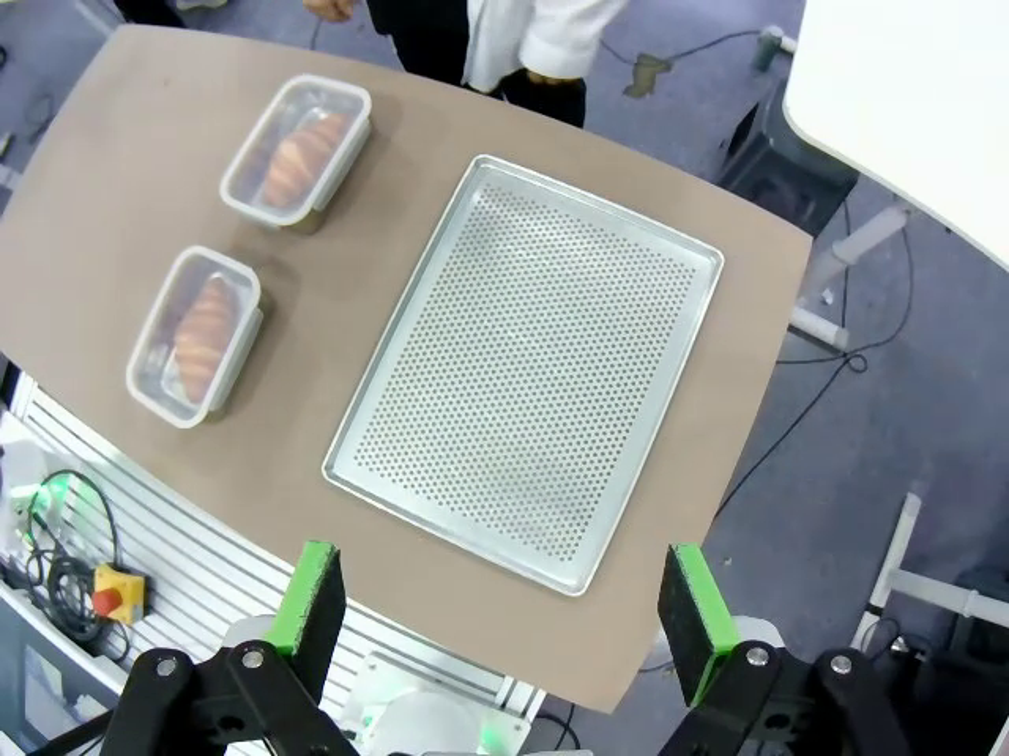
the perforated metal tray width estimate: 31 centimetres
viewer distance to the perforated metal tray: 60 centimetres
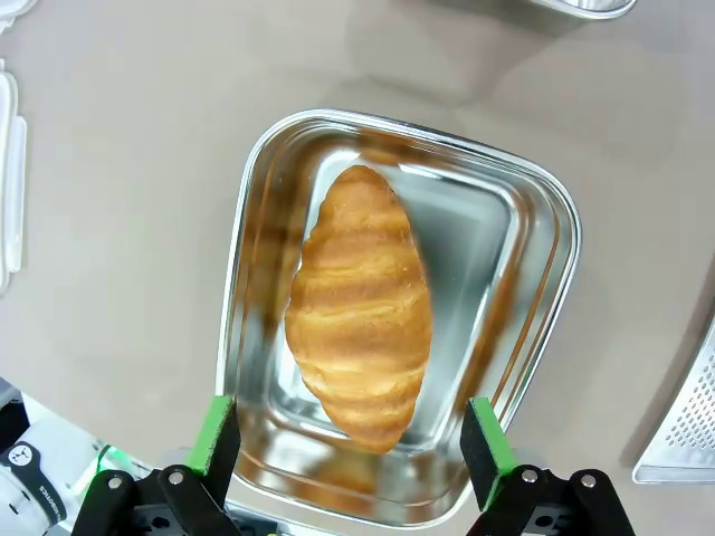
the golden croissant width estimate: 6 centimetres
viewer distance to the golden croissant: 17 centimetres
